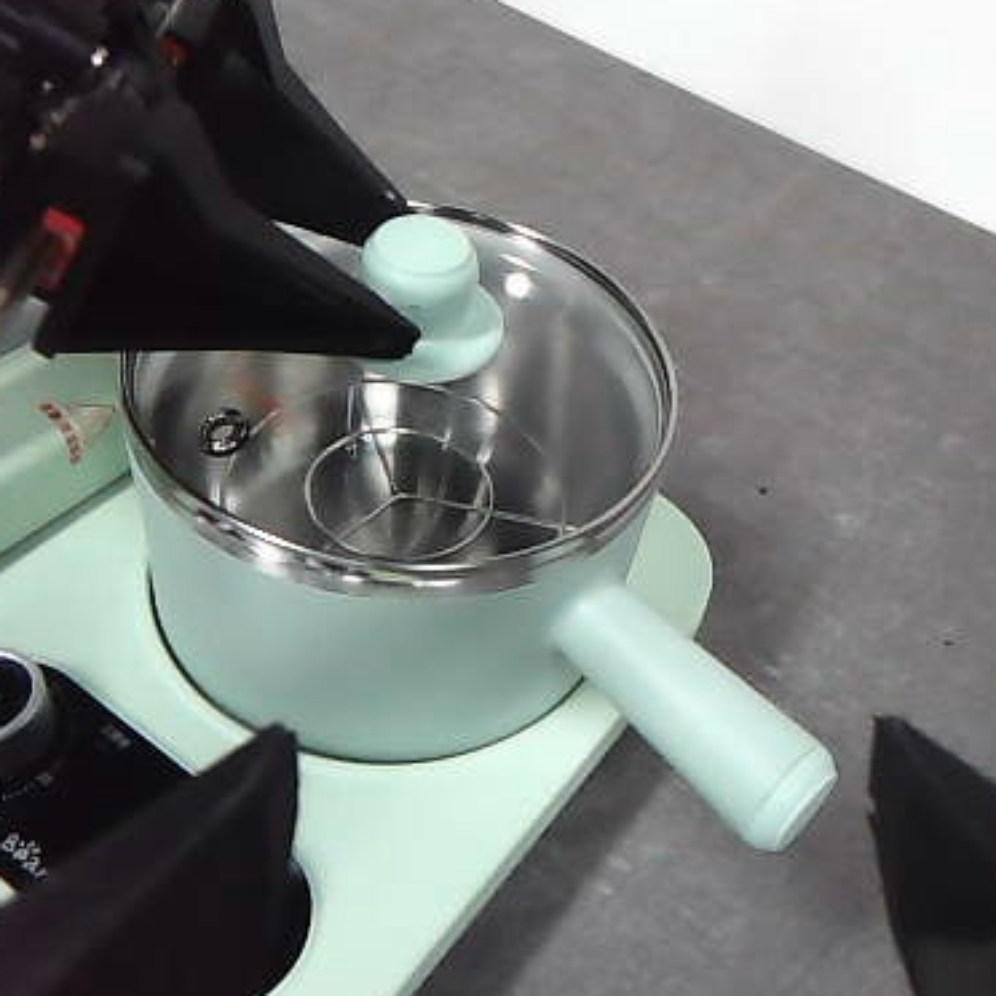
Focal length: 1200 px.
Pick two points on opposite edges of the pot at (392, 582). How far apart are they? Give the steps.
Physical size ≈ 14.4 cm
Edge pixels: (197, 681), (654, 497)
Apparent size = sqrt((654 - 197)^2 + (681 - 497)^2) = 493 px
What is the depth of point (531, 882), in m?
0.395
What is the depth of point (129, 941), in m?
0.085
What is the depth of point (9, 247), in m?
0.250
